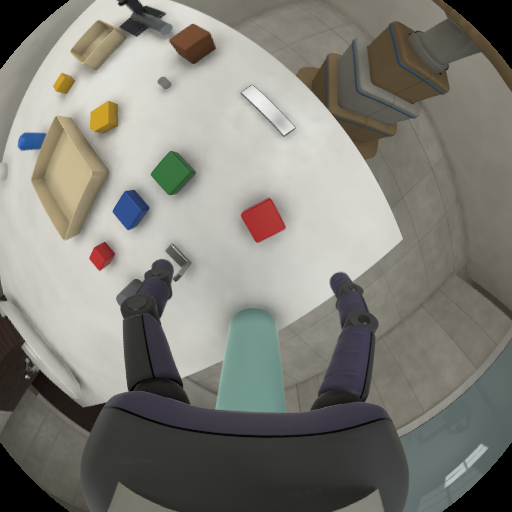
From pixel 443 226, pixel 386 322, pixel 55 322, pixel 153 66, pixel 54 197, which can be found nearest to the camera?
pixel 153 66

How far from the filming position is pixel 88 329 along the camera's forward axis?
0.422 m

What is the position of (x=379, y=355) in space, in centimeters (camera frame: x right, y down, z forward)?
(124.0, 99.9, 145.4)

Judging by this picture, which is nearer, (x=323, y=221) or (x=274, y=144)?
(x=274, y=144)

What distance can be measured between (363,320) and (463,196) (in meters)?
2.132

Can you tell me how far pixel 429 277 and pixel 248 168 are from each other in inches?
81.63

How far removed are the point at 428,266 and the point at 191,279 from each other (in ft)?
6.577

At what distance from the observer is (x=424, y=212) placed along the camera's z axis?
1106 millimetres

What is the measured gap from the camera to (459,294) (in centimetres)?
110.4

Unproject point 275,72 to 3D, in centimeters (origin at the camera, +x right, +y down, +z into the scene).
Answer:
(3.0, -28.6, 19.9)

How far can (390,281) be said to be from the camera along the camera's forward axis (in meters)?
1.346

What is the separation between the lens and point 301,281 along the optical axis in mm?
334

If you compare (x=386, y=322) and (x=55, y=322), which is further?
(x=386, y=322)

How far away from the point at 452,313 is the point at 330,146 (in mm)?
2086

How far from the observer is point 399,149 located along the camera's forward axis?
943 mm

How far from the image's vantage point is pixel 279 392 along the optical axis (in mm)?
205

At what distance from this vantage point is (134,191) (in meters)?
0.266

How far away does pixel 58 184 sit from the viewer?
0.819 ft

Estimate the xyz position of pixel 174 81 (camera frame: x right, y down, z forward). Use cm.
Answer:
(-13.4, -28.7, 20.0)

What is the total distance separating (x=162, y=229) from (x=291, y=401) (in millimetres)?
2290

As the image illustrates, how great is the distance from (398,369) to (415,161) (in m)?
1.776

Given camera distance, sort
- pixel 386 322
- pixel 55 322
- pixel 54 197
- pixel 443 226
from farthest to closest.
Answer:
pixel 386 322, pixel 443 226, pixel 55 322, pixel 54 197

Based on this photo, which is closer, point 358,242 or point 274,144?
point 274,144
